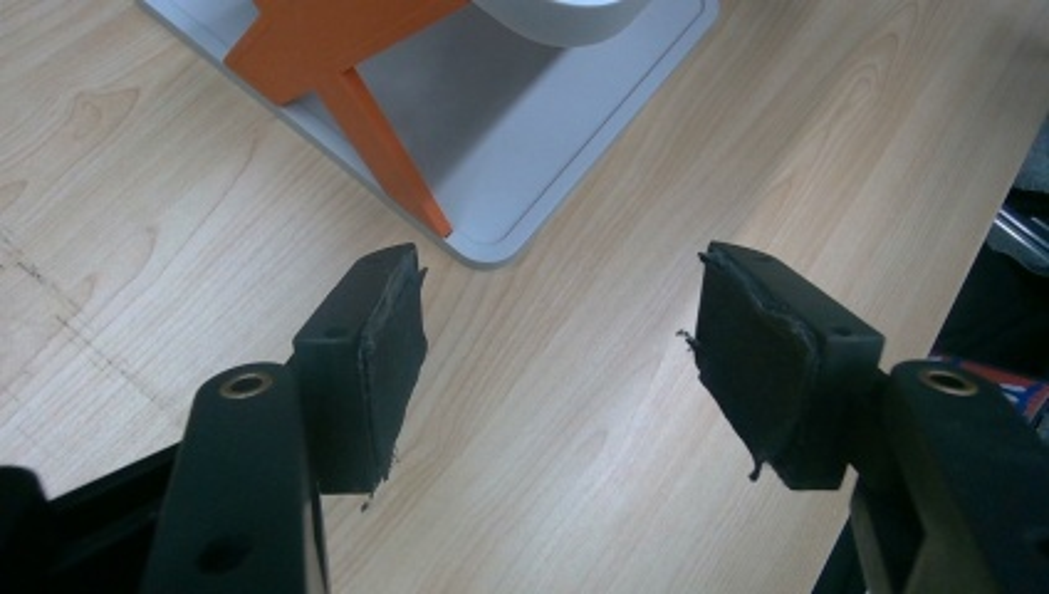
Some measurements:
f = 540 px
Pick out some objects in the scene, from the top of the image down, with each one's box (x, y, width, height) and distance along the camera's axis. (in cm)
orange plastic stand: [225, 0, 243, 238]; 20.6 cm
gray plastic tray: [139, 0, 578, 267]; 29.2 cm

